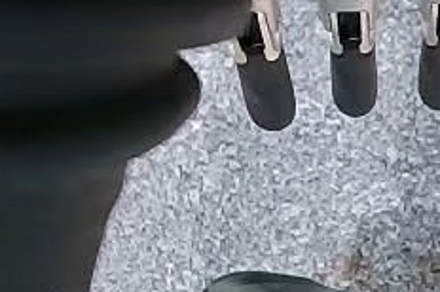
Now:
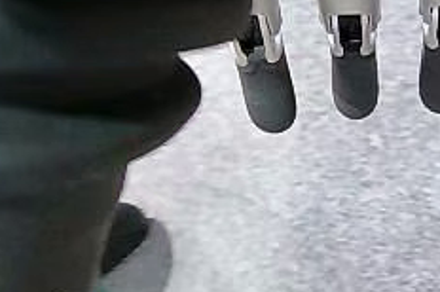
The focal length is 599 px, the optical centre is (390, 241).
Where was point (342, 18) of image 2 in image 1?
on the gripper
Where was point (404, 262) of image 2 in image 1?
out of view
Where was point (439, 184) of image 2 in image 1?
[167, 287]
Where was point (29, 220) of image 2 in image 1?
on the gripper
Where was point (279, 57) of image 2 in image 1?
on the gripper
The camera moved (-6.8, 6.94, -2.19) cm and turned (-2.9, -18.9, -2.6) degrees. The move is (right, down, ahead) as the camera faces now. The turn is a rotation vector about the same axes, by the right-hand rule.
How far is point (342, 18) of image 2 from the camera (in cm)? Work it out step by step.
Same point in image 1: it moves with the camera, so can't triangulate
Estimated depth: about 14.8 cm
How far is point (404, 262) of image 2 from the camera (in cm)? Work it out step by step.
Same point in image 1: out of view, so can't triangulate
Estimated depth: about 65.2 cm
